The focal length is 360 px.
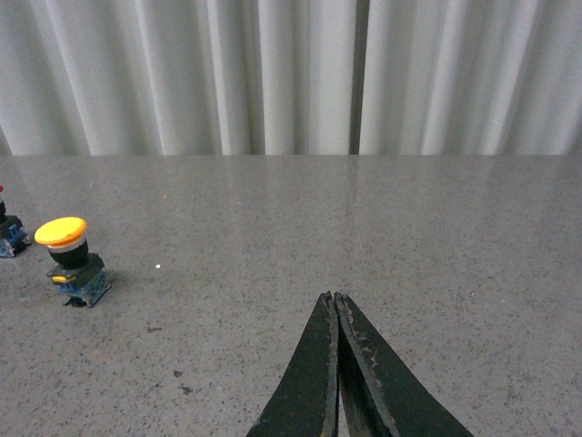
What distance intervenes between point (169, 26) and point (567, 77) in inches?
26.95

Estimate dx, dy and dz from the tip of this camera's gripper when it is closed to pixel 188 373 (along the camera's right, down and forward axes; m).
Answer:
(-0.085, 0.091, 0.171)

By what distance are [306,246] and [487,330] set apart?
197 mm

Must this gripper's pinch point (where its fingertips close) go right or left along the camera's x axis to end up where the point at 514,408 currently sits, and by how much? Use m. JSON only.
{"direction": "right", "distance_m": 0.144}

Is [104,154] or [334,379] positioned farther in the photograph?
[104,154]

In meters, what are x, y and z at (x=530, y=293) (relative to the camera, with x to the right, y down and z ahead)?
(0.229, 0.068, 0.343)

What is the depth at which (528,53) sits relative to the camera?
0.595 m

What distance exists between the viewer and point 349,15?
0.563 m

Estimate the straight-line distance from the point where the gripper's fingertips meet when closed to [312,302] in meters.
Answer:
0.243

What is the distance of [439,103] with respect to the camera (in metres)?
0.634

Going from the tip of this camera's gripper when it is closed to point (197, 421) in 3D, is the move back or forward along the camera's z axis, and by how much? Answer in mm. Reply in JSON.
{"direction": "forward", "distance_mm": 139}

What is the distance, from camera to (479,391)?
256mm

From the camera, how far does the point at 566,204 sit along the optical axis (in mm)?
499

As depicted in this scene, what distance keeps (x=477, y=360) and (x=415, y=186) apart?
32.7 cm

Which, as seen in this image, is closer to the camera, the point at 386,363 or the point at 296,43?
the point at 386,363

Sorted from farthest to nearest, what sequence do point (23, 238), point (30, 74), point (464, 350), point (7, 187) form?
1. point (30, 74)
2. point (7, 187)
3. point (23, 238)
4. point (464, 350)

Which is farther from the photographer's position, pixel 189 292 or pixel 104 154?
pixel 104 154

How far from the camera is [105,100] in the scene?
0.660 m

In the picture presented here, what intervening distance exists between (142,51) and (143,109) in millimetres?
113

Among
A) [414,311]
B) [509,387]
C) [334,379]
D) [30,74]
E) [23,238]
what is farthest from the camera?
[30,74]

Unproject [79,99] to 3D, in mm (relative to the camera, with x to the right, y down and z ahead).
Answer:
(-378, -220, 641)

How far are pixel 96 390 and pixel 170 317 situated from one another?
0.079 metres

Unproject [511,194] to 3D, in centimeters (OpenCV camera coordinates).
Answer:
(32.5, -4.2, 53.0)

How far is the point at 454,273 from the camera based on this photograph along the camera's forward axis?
371 millimetres

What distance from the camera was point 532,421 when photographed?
237 mm

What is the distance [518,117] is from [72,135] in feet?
2.831

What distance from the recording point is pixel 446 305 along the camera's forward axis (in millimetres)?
330
